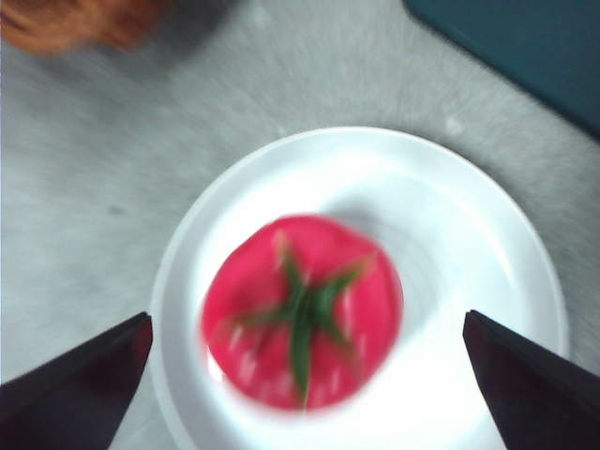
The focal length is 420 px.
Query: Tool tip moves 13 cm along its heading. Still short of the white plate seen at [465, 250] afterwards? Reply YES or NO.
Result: NO.
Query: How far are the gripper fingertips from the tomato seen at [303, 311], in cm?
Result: 2.8
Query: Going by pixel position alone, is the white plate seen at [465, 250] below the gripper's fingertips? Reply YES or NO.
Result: NO.
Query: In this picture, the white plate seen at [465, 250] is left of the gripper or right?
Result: right
